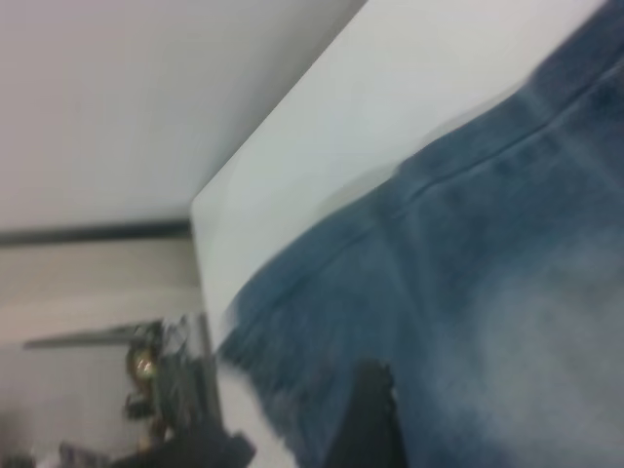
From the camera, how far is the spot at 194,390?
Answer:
about 1775 millimetres
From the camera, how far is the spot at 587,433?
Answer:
about 250 millimetres
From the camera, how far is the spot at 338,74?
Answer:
about 413 millimetres
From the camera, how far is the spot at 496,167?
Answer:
about 277 millimetres
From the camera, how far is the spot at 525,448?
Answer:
about 286 millimetres
